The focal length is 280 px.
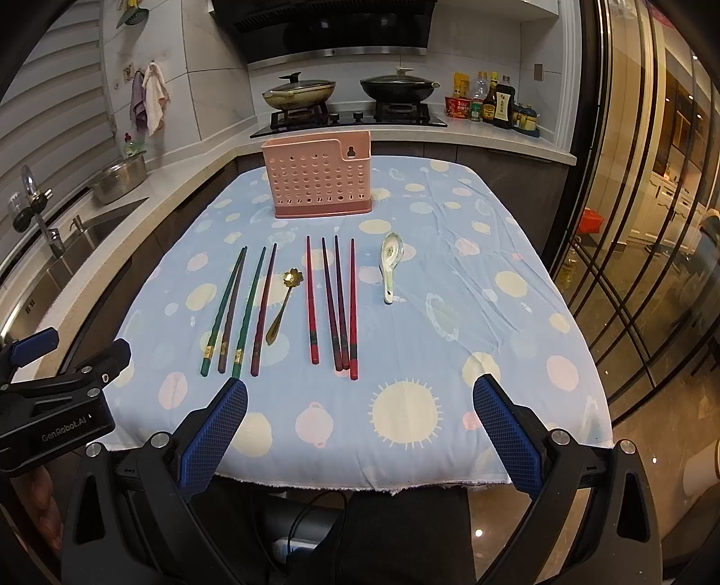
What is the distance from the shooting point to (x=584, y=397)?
0.745 feet

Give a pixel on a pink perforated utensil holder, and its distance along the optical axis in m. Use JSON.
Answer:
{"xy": [318, 179], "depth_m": 0.445}

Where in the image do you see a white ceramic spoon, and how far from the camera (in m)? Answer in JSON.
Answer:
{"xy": [389, 266], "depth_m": 0.379}

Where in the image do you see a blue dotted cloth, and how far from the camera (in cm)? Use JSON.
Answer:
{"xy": [472, 292], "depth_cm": 34.5}

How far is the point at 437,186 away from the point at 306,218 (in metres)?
0.309

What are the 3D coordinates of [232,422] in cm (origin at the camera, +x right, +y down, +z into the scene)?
(-5.2, 4.8, 9.6)

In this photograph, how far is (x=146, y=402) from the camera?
0.786ft

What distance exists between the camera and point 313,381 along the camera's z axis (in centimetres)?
26.6

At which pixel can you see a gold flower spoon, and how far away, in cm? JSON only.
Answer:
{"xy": [283, 303], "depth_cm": 34.2}

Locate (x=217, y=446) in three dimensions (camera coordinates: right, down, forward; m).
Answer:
(-0.052, 0.051, 0.081)

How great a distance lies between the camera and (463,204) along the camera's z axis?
51.8 centimetres

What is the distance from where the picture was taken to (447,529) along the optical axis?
0.224 meters

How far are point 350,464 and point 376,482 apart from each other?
0.102ft

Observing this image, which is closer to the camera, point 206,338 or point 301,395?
point 301,395

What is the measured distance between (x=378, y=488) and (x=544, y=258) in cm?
134.2

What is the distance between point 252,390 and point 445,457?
0.198m

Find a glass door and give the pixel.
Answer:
(638,224)

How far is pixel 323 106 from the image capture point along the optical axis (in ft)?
3.397

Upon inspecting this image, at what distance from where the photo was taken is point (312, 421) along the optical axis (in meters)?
0.237

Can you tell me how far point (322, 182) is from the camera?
448 millimetres

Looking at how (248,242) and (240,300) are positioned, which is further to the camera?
(248,242)

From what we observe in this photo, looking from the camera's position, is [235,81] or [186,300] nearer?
[186,300]
